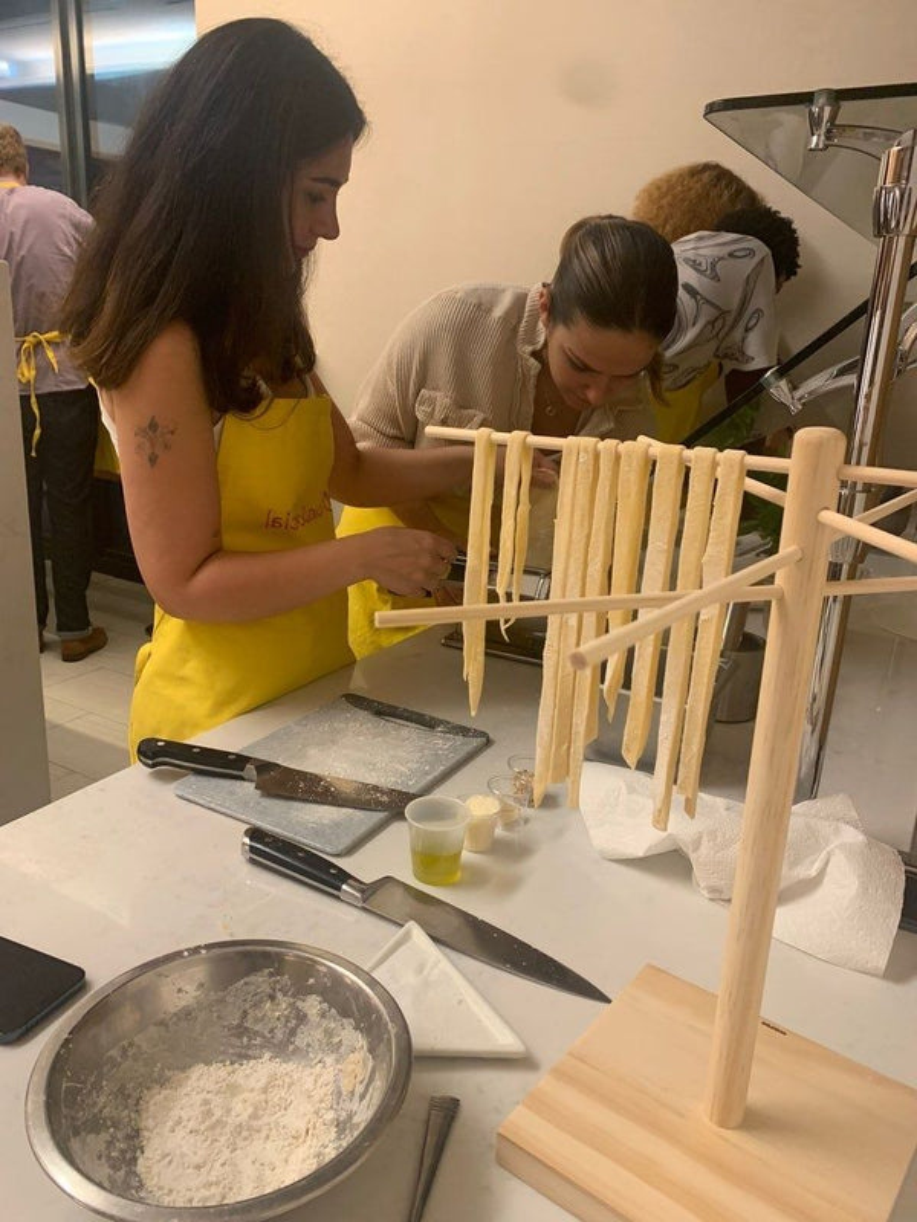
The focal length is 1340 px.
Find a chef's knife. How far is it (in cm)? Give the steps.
Location: (416, 911)
Edges: (242, 837), (609, 999)
Span in the image = √((609 - 242)² + (999 - 837)²) = 401 px
True span ≈ 28.7 cm
Distance from the camera = focal length × true span / span in the image = 1340 × 28.7 / 401 = 95.9 cm
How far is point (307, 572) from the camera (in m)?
1.24
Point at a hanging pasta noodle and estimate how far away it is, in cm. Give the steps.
Location: (680, 636)
Edges: (659, 828), (705, 449)
Span in the image = √((705 - 659)² + (828 - 449)²) = 382 px
True span ≈ 22.3 cm
Distance from the camera = focal length × true span / span in the image = 1340 × 22.3 / 382 = 78.2 cm
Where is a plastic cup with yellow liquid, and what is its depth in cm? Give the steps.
Location: (436, 837)
Edges: (436, 795), (439, 886)
Span in the image = √((439 - 436)² + (886 - 795)²) = 91 px
True span ≈ 6.9 cm
Distance from the camera = focal length × true span / span in the image = 1340 × 6.9 / 91 = 101.6 cm
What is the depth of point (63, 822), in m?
1.06
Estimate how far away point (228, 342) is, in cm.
120.9
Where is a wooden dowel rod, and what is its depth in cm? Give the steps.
Location: (771, 776)
Edges: (722, 1125), (819, 434)
Span in the image = √((819 - 722)² + (1125 - 434)²) = 698 px
True span ≈ 38.3 cm
Distance from the camera = focal length × true span / span in the image = 1340 × 38.3 / 698 = 73.5 cm
